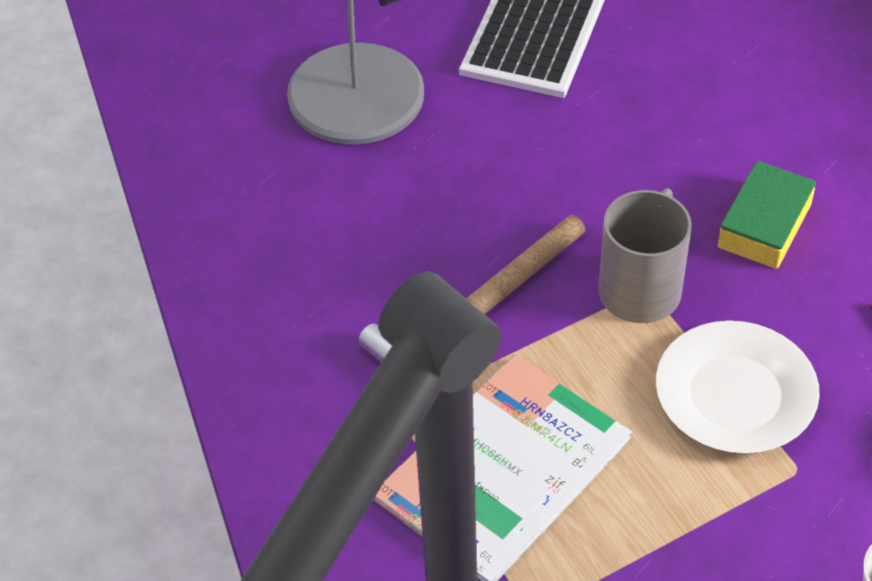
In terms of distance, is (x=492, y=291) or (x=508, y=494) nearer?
(x=508, y=494)

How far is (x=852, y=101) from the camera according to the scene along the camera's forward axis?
1.959m

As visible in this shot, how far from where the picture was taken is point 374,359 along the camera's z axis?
1.741 meters

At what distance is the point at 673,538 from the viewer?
1600 mm

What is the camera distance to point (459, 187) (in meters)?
1.889

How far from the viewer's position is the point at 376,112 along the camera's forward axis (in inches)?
76.40

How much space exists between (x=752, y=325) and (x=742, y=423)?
116 mm

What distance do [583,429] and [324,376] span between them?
0.896 feet

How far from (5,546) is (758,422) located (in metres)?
1.357

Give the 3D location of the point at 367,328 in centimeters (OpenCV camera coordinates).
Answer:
(-7.1, 3.9, 173.3)

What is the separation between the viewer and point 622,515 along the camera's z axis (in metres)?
1.618

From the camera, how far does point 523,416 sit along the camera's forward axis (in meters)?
1.678

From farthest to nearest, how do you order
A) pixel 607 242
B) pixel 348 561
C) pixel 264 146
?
pixel 264 146
pixel 607 242
pixel 348 561

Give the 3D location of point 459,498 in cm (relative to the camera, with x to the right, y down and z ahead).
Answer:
(1.6, 14.5, 117.1)

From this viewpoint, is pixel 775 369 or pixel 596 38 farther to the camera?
pixel 596 38

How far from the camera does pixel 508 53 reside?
1998mm

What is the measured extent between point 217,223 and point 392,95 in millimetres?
263
